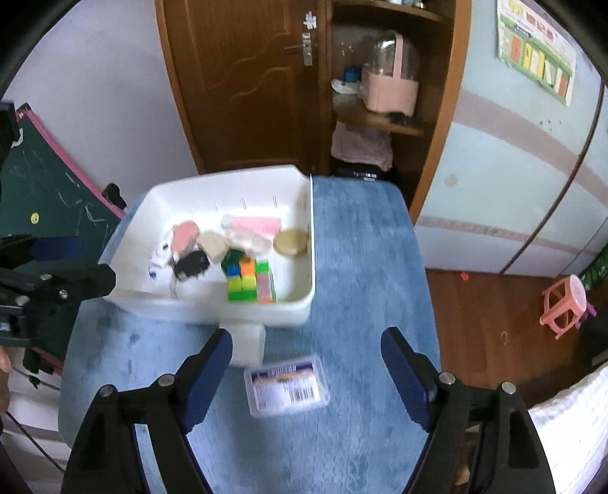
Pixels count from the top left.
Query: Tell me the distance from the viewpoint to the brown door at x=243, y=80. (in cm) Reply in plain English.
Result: The brown door at x=243, y=80 lies at roughly 89.6 cm from the camera.
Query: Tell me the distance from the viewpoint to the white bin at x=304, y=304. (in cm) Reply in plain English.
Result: The white bin at x=304, y=304 lies at roughly 22.5 cm from the camera.
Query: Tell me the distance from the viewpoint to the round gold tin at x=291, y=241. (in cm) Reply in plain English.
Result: The round gold tin at x=291, y=241 lies at roughly 35.5 cm from the camera.
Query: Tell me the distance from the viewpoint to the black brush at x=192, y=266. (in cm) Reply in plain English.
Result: The black brush at x=192, y=266 lies at roughly 32.9 cm from the camera.
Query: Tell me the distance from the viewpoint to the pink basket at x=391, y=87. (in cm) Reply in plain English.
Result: The pink basket at x=391, y=87 lies at roughly 54.7 cm from the camera.
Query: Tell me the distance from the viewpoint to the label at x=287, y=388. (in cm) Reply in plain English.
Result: The label at x=287, y=388 lies at roughly 22.3 cm from the camera.
